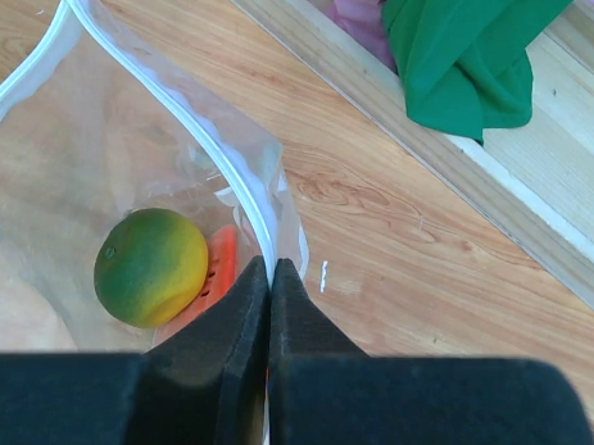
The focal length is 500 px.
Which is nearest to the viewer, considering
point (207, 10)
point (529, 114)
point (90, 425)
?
point (90, 425)

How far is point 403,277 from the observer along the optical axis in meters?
0.42

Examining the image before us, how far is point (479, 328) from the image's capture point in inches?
16.91

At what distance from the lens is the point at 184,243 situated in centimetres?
30.3

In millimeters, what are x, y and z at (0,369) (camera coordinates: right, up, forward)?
(-20, -10, 33)

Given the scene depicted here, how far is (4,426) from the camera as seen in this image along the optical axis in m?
0.03

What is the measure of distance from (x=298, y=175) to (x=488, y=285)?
19.3cm

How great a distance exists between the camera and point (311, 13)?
0.41 m

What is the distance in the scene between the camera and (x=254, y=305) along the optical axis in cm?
10.5

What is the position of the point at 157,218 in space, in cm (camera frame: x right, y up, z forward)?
(-8.5, 0.2, 30.3)

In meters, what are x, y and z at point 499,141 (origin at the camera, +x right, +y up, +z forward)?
(0.195, 0.078, 0.476)

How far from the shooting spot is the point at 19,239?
36.1cm

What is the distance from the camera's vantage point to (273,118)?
43.2 centimetres

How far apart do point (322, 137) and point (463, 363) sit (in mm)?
414

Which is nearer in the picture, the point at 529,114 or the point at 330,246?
the point at 330,246

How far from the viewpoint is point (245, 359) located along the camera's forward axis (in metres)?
0.08

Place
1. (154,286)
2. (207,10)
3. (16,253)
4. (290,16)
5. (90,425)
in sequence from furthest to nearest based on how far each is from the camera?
(207,10) > (290,16) > (16,253) > (154,286) > (90,425)

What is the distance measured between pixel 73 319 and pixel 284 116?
23.4 centimetres

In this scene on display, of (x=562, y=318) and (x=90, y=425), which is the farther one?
(x=562, y=318)

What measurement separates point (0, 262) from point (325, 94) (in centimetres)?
29.4

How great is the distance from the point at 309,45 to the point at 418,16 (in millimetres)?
141

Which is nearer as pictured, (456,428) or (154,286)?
(456,428)

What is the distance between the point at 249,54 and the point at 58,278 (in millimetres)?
246
